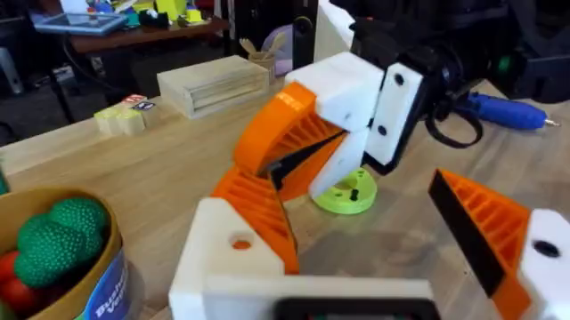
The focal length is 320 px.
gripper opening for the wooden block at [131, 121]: 4 centimeters
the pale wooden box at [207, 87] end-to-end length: 21 centimeters
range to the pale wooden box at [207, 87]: 61 centimeters
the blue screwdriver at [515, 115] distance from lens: 59 centimeters
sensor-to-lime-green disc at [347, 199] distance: 40 centimeters
